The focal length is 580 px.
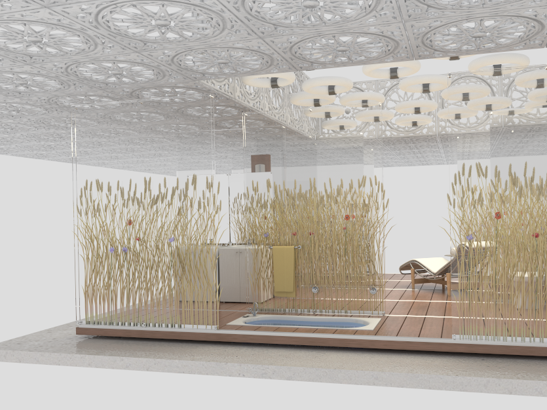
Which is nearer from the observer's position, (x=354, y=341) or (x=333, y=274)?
(x=354, y=341)

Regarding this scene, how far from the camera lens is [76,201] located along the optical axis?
6.94m

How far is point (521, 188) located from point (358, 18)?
2272 millimetres

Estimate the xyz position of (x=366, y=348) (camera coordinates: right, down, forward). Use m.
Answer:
(0.98, 1.51, 6.07)

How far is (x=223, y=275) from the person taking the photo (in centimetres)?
845

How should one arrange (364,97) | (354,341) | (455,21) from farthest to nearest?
(364,97) → (354,341) → (455,21)

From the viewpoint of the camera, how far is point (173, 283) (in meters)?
6.53

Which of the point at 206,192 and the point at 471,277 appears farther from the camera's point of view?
the point at 206,192

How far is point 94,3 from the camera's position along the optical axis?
422 centimetres

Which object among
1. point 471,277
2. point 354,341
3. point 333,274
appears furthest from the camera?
point 333,274

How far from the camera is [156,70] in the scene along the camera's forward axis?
20.1 feet

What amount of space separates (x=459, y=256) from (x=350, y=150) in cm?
216

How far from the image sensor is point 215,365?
5639 millimetres

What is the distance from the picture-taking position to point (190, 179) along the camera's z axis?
21.3 ft

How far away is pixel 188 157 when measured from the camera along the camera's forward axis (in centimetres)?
649

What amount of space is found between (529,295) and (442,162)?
42.4 ft

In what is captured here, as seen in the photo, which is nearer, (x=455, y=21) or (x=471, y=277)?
(x=455, y=21)

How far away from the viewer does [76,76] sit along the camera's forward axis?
635cm

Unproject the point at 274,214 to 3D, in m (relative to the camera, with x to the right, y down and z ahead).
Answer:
(0.01, 0.12, 7.49)

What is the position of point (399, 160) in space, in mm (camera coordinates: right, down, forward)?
(3721, -1299, 17067)

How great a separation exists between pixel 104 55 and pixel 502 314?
177 inches

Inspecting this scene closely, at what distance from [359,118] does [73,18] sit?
12.2 feet

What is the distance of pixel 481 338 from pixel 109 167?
446cm
